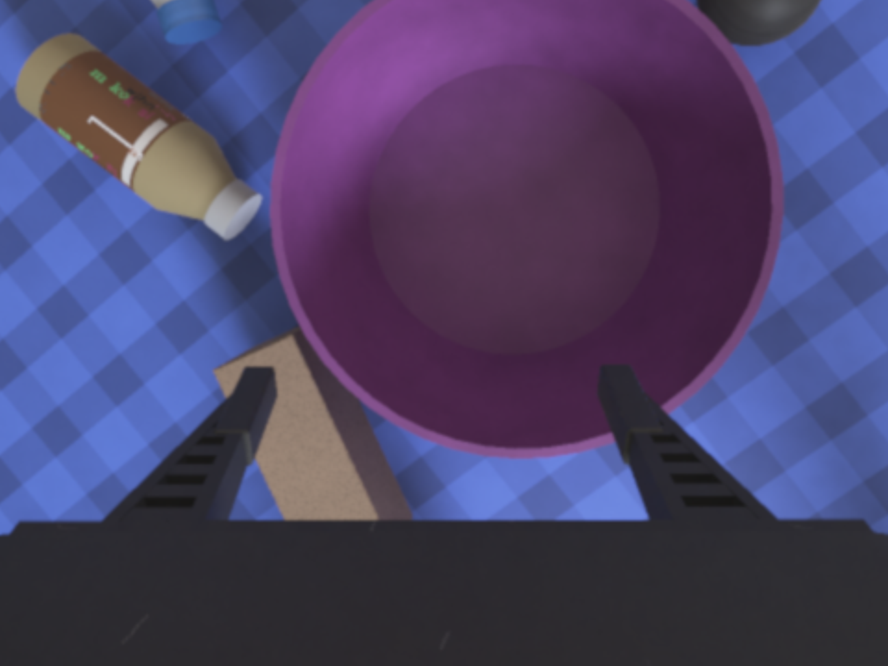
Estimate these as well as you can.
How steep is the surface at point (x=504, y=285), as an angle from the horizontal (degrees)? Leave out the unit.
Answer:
0
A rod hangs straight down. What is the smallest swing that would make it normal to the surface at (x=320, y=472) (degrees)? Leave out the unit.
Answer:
0
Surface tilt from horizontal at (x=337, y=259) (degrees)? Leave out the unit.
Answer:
71
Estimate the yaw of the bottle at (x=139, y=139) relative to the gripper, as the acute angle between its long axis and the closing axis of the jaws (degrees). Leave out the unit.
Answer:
37
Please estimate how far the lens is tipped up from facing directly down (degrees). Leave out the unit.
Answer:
11
